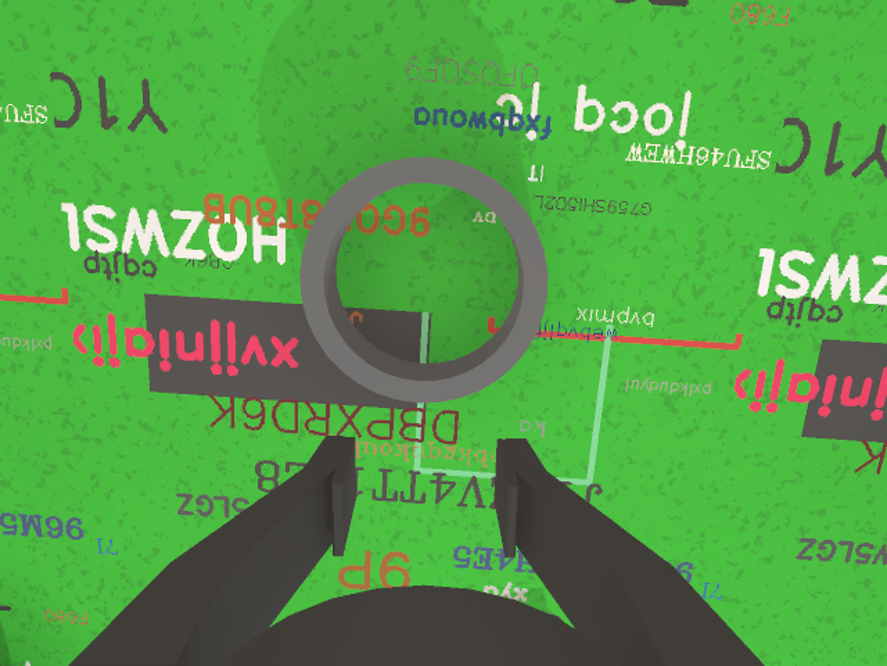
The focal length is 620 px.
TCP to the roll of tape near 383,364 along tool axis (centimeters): 10.2
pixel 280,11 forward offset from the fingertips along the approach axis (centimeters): 12.0
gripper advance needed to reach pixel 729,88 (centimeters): 11.1
